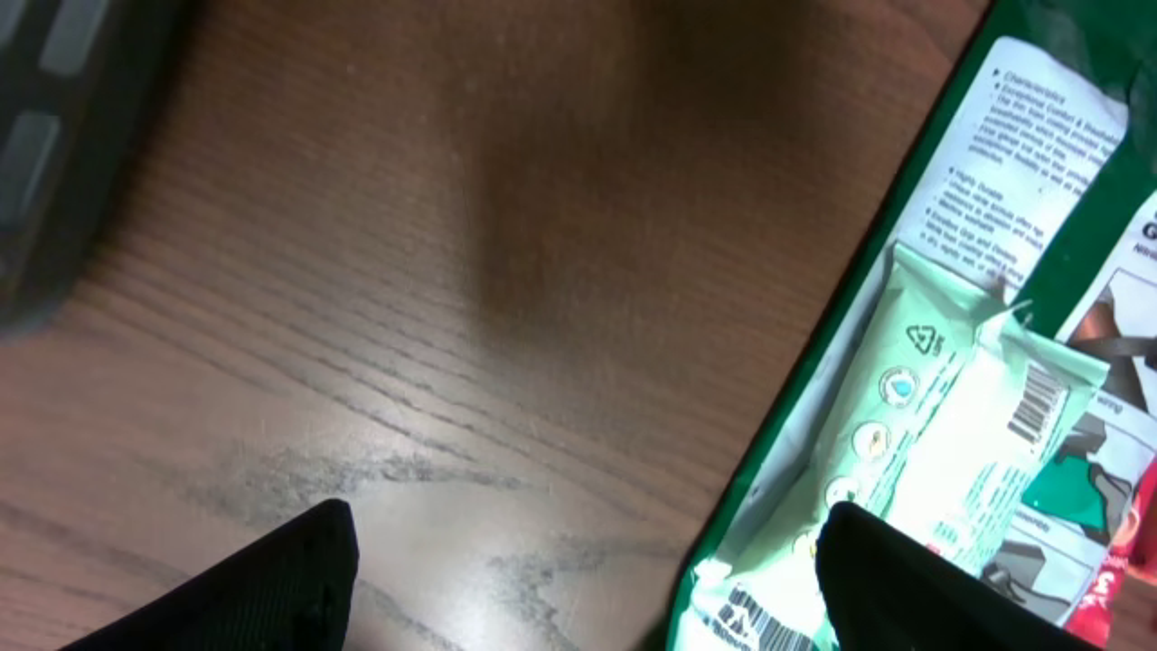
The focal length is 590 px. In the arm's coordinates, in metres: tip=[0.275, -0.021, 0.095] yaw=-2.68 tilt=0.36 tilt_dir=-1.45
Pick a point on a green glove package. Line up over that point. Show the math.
Green glove package: at (942, 422)
Spot straight below the gripper: (541, 389)
Offset right in the picture: about 0.123 m
Offset up in the picture: about -0.006 m
Picture right, in the arm's axes = (cos(yaw), sin(yaw)) = (cos(-2.68), sin(-2.68)) = (-0.895, -0.445)
Picture up, in the arm's axes = (-sin(yaw), cos(yaw)) = (0.445, -0.895)
Move = offset right * picture right + offset up * picture up = 0.123 * (-0.895, -0.445) + (-0.006) * (0.445, -0.895) = (-0.113, -0.049) m
New position = tip + move = (0.275, -0.021) + (-0.113, -0.049) = (0.162, -0.070) m
Length of the move = sqrt((-0.113)^2 + (-0.049)^2) = 0.123 m
Lined up before the move (within 0.02 m)? 0.123 >= 0.02, so no
